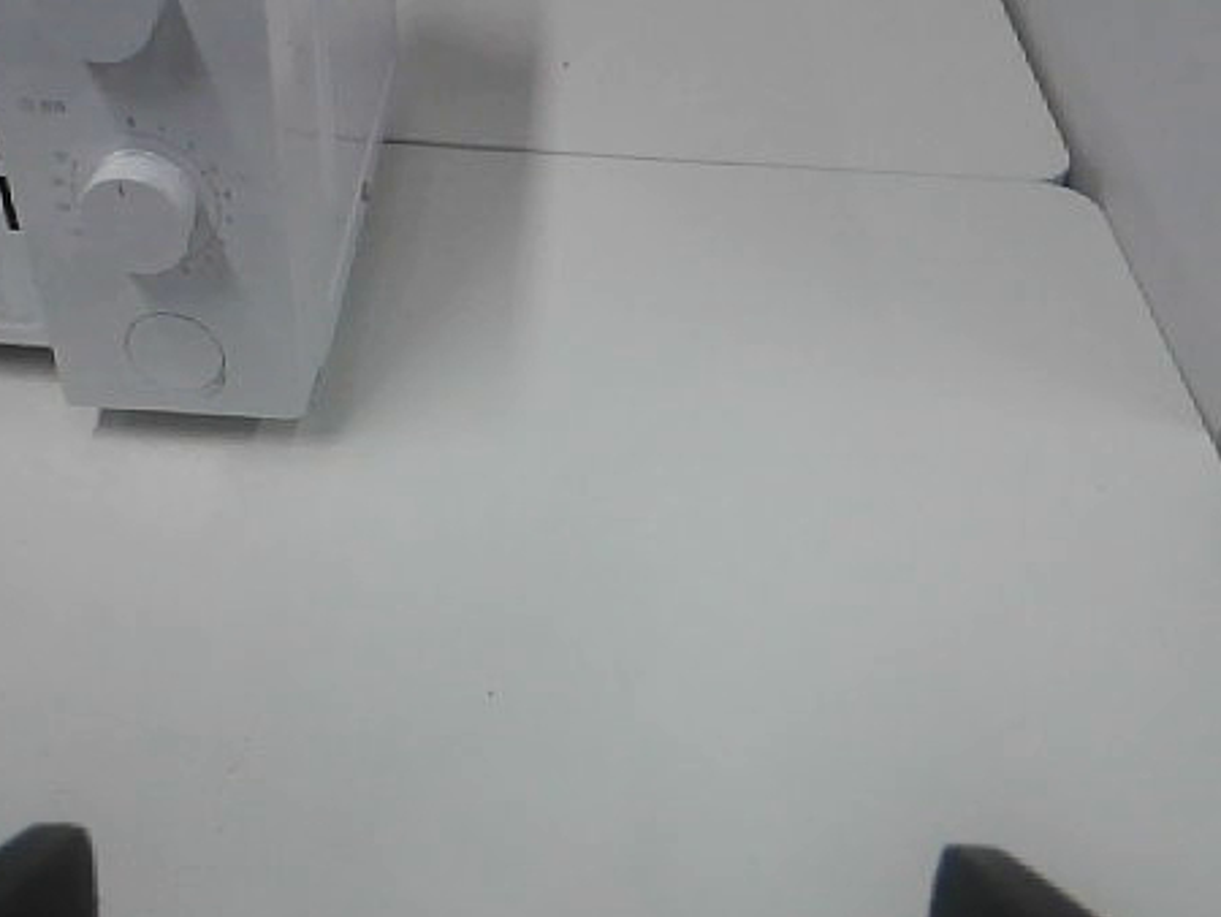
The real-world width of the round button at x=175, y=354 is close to 3 cm.
